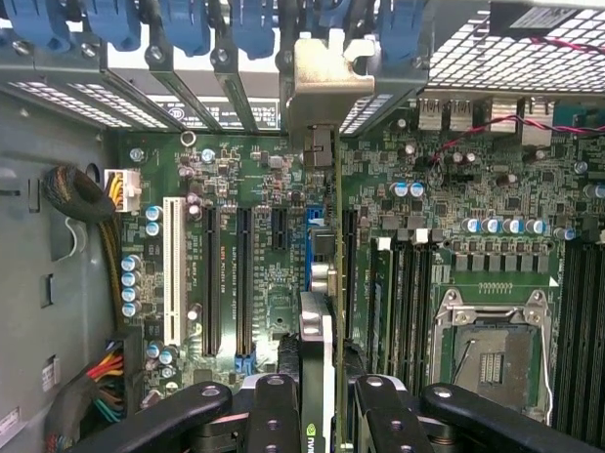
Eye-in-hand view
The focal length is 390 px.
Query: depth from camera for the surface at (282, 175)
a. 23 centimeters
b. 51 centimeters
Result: a.
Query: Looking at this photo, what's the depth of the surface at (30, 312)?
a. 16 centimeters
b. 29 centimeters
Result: a.
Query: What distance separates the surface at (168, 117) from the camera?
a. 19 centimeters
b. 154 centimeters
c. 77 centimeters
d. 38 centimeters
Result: a.
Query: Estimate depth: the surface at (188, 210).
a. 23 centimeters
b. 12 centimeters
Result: a.
